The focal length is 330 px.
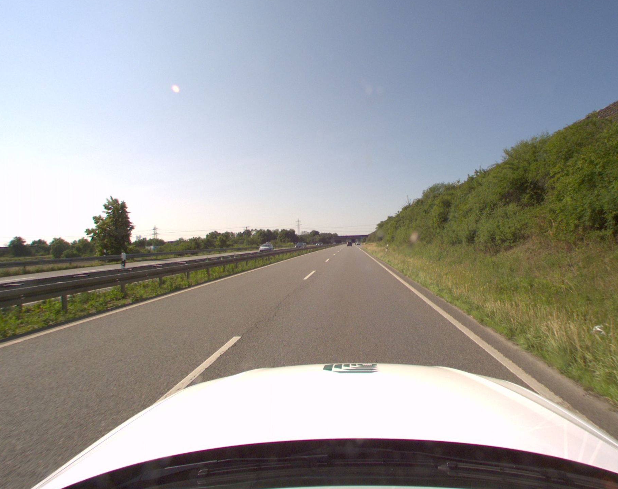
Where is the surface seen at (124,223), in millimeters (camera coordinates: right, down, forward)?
(-19238, -2241, 37422)

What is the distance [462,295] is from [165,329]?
20.9 ft

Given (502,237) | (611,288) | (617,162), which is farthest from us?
(502,237)

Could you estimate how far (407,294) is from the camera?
883 centimetres

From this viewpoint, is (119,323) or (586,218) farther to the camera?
(586,218)

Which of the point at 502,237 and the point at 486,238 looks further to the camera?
the point at 486,238

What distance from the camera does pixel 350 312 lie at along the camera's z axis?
6.99 m

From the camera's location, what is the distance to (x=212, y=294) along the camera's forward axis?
10277 mm

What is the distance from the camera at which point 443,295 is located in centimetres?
824

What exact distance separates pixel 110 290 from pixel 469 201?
18882 millimetres

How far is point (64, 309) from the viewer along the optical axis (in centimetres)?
857

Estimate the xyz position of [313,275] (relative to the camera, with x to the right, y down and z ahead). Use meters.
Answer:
(0.28, 1.36, 14.74)

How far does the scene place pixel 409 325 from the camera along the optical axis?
5.72 meters

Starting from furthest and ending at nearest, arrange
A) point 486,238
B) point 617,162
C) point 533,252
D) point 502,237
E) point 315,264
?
point 315,264
point 486,238
point 502,237
point 533,252
point 617,162

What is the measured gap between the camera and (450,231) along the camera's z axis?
21.2 meters

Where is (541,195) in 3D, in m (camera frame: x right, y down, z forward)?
(11.15, -2.32, 14.55)

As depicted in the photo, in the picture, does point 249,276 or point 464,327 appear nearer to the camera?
point 464,327

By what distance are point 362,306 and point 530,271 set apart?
6.44 metres

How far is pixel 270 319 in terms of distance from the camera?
665 centimetres

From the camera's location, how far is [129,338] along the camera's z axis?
5.75 m

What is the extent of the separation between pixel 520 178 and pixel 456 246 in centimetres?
626

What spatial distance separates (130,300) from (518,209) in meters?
14.2

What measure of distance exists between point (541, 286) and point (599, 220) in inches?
122
